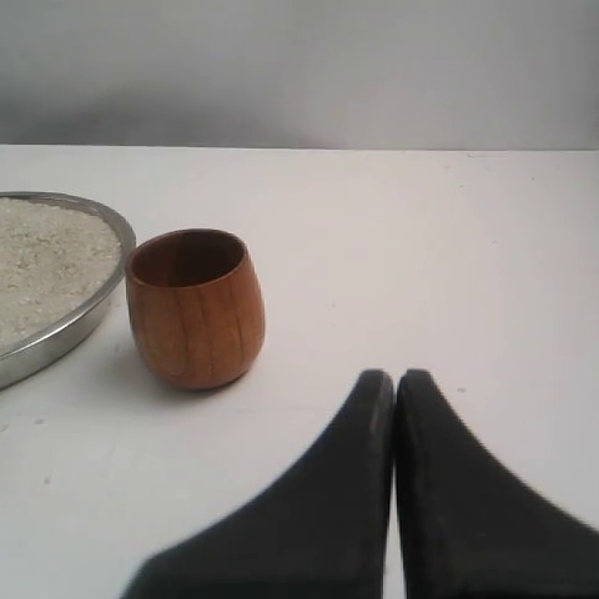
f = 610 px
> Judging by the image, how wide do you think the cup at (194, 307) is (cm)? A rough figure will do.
7 cm
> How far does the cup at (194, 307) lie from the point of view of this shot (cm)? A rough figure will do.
32 cm
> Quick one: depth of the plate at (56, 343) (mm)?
364 mm
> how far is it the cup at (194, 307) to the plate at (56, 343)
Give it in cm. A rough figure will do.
10 cm
